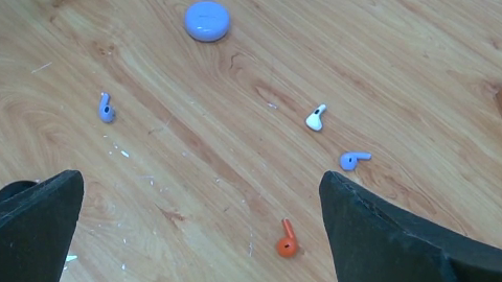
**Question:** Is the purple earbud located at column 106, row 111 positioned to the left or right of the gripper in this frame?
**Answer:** To center on the purple earbud located at column 106, row 111, the arm must translate left.

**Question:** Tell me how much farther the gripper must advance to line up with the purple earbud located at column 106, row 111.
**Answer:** Along where the gripper points, the separation between its tips and the purple earbud located at column 106, row 111 is 182 mm.

